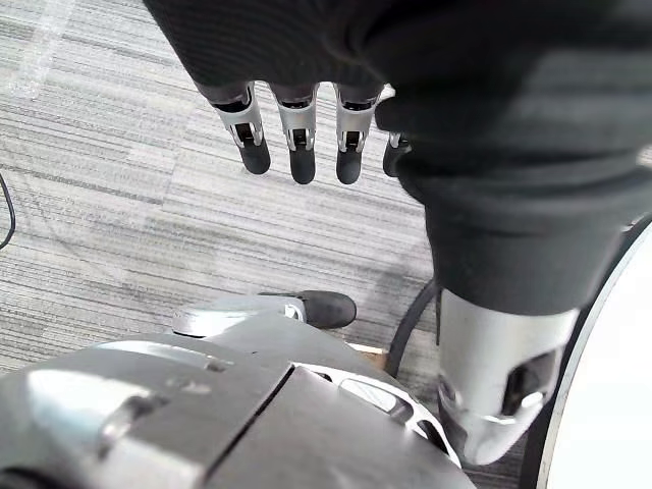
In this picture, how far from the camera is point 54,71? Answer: 0.571 m.
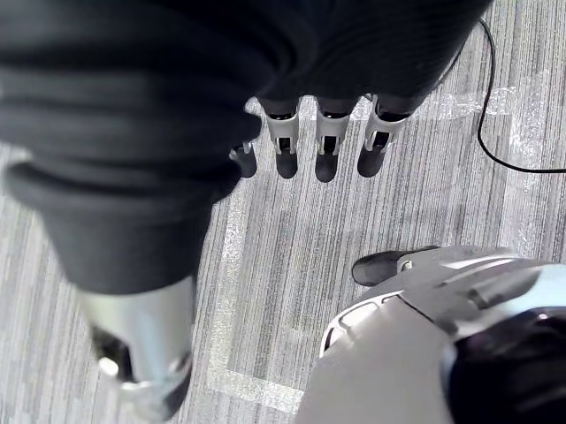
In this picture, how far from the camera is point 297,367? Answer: 0.591 m.
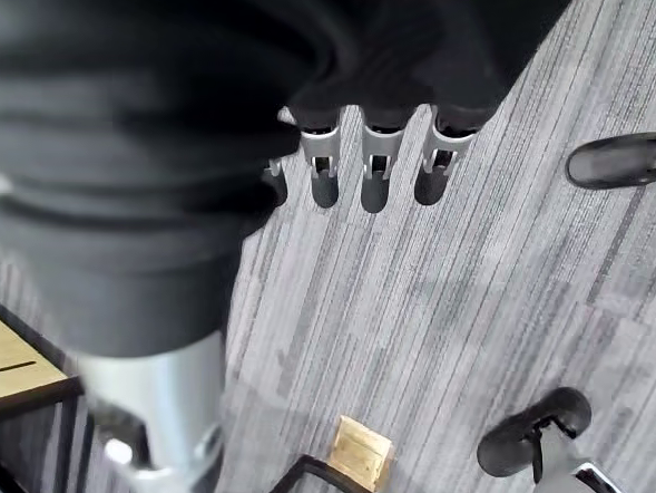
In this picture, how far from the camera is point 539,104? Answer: 0.532 m.
